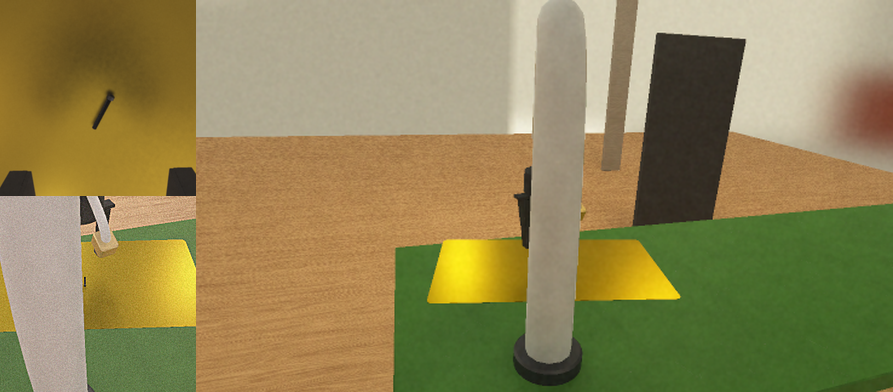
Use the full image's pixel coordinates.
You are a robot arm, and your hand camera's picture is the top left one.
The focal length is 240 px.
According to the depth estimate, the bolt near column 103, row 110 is 14cm from the camera.
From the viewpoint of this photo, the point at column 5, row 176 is 16cm away.
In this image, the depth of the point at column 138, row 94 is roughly 14cm.
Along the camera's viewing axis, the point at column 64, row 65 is 13cm out.
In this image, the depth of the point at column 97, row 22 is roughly 12cm.
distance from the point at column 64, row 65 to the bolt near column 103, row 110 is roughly 3cm
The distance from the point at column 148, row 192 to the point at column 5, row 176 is 10cm.
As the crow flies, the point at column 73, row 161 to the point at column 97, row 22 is 9cm.
